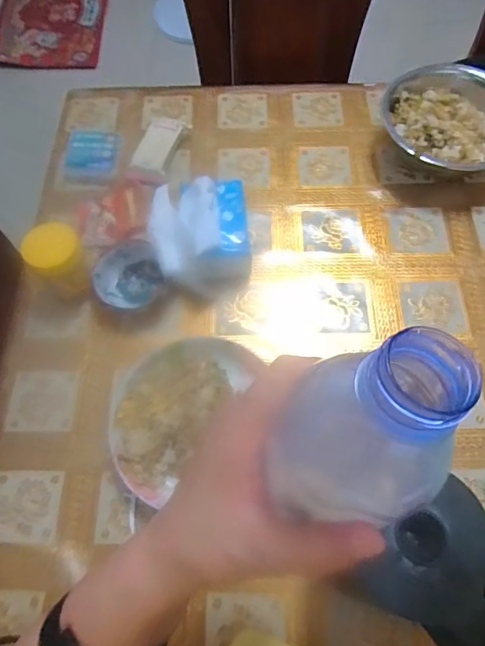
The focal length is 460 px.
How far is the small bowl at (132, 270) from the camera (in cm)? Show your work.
Edge pixels: (91, 278), (164, 278)
True span ≈ 9.6 cm
Span in the image = 164 - 91 = 73 px
Depth = focal length × true span / span in the image = 460 × 9.6 / 73 = 60.5 cm
